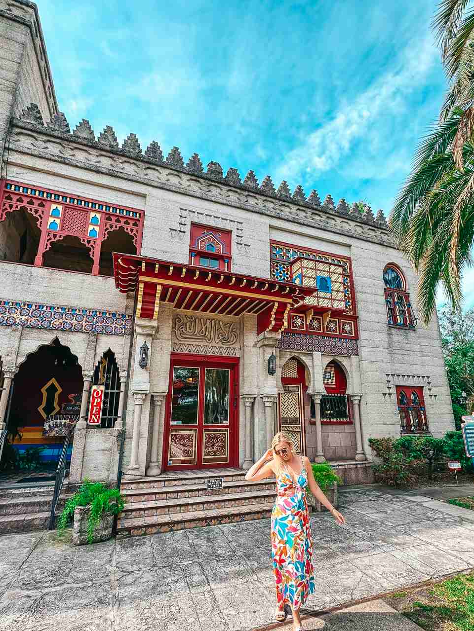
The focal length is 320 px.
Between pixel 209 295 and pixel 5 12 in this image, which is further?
pixel 5 12

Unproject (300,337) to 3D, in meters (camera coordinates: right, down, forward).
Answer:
(2.12, 0.74, 10.39)

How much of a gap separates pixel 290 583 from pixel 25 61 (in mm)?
13639

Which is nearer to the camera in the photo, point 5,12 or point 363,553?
point 363,553

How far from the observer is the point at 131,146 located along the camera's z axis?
1025 cm

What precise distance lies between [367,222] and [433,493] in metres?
9.78

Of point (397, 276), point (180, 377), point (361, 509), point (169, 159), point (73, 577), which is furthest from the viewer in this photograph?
point (397, 276)

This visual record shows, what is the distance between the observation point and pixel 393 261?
12.9 m

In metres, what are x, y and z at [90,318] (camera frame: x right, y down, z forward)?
(-3.66, 0.12, 8.37)

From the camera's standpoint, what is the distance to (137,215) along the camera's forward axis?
9.70 meters

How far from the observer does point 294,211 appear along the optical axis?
464 inches

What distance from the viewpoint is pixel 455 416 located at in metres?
16.7

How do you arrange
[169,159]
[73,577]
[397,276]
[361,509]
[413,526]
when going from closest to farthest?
[73,577], [413,526], [361,509], [169,159], [397,276]

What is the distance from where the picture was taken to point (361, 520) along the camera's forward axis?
20.0ft

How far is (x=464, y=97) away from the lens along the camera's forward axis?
19.6 feet

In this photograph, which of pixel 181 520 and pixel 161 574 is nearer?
pixel 161 574

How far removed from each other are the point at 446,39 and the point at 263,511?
10090 mm

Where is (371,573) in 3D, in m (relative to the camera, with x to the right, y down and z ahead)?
(1.84, 3.51, 4.00)

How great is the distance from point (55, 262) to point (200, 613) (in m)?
12.6

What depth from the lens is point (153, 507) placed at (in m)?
6.13

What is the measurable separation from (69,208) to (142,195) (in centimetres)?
198

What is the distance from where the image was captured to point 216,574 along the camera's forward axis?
418cm

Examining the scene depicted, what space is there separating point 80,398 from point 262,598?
29.7 ft
